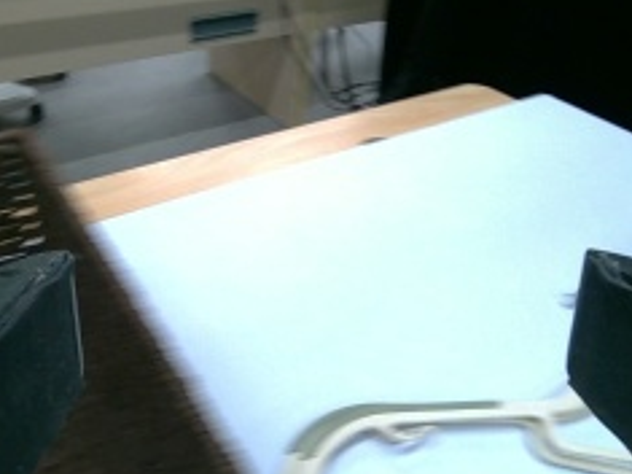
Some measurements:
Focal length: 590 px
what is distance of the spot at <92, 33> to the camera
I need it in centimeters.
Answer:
140.7cm.
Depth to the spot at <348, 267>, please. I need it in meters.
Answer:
0.441m.
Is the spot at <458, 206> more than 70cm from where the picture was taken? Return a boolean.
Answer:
False
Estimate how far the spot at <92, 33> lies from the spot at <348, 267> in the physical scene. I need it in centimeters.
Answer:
124.2cm.
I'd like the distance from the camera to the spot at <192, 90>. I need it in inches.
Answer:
83.0in.
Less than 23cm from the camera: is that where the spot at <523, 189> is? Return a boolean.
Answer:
False
